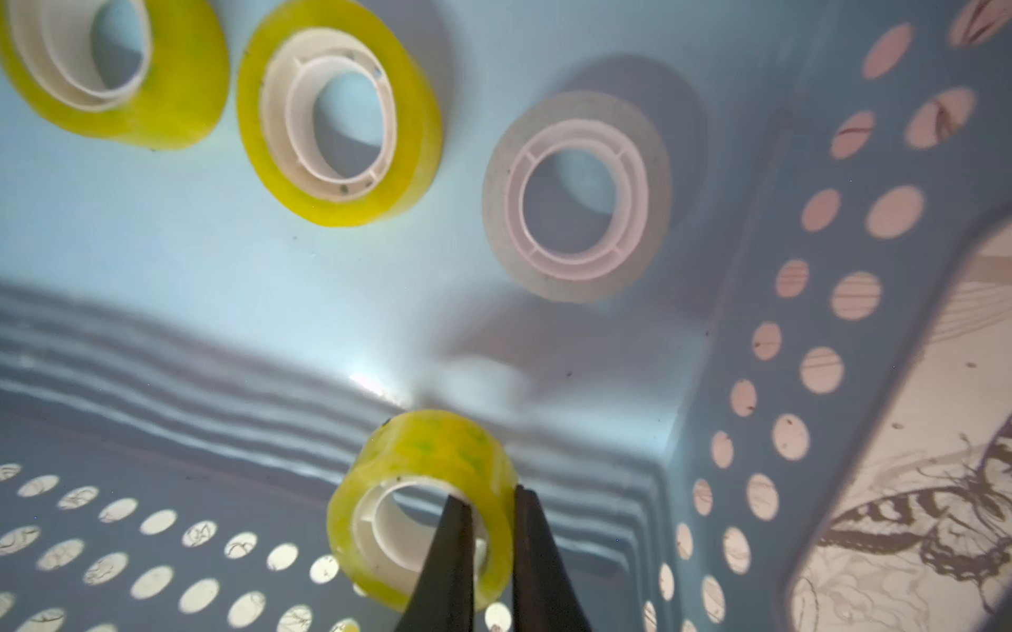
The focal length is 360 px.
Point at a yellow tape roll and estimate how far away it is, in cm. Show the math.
Pixel: (314, 40)
Edges: (258, 174), (410, 56)
Span in pixels = √((410 − 258)² + (174 − 56)²) = 192 px
Real span ≈ 4.8 cm
Distance from the camera = focal length × real span / span in pixels = 360 × 4.8 / 192 = 9.0 cm
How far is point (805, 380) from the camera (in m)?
0.077
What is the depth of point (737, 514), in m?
0.088
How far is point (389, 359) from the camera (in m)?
0.121
